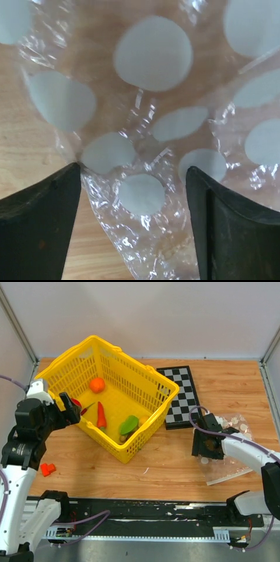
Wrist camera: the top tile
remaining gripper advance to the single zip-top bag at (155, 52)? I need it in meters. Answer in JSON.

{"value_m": 0.026}

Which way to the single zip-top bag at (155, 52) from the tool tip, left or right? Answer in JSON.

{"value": "right"}

